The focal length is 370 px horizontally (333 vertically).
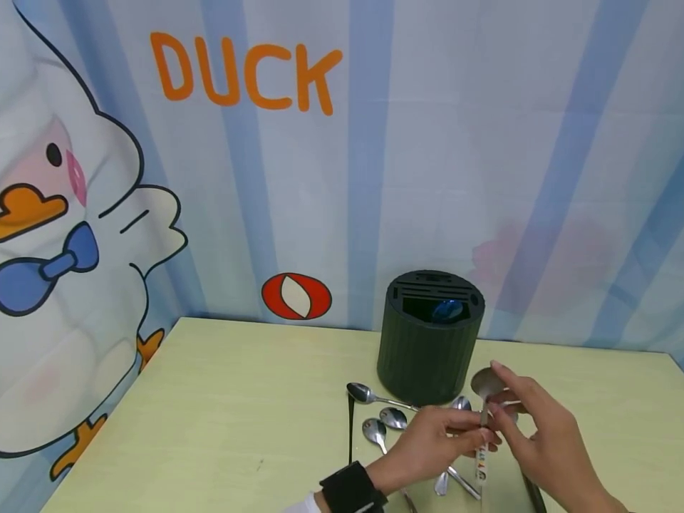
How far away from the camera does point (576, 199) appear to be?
0.558 metres

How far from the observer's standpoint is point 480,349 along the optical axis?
73.7 centimetres

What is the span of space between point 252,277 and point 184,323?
0.643 feet

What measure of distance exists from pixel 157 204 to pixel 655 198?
2.637 feet

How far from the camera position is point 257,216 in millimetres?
631

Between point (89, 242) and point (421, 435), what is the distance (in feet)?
1.666

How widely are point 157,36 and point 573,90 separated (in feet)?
1.807

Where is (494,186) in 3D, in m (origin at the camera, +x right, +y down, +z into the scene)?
(0.231, -0.118, 0.557)

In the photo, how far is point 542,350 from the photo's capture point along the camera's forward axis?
0.725 metres

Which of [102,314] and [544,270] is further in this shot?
[544,270]

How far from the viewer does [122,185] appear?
1.938ft

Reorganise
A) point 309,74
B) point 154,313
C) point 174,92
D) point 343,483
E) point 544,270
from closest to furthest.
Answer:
point 343,483
point 309,74
point 174,92
point 544,270
point 154,313

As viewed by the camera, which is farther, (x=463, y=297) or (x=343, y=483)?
(x=463, y=297)

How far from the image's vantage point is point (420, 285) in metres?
0.582

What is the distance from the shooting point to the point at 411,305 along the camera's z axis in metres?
0.608

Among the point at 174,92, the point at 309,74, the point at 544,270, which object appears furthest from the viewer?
the point at 544,270

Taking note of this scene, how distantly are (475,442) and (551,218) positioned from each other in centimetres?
38.3

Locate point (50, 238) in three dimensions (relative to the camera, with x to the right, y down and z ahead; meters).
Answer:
(-0.345, -0.023, 0.440)

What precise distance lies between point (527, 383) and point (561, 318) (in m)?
0.383

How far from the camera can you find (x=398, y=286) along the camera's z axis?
582 millimetres

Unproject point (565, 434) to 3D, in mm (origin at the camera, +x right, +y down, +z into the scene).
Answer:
(221, 195, 361)

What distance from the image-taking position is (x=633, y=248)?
1.976 ft
